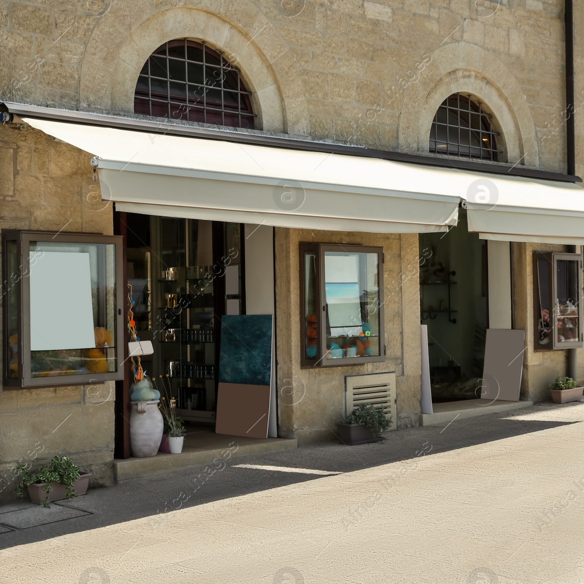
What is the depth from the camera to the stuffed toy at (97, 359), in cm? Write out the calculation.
Edge pixels: (97, 348), (97, 373)
True size parallel to the image plane ≈ 20.6 cm
Size in the image = 373 - 348 = 25 px
Focal length ≈ 850 px
Depth = focal length * true size / size in the image = 850 * 20.6 / 25 = 700.4 cm
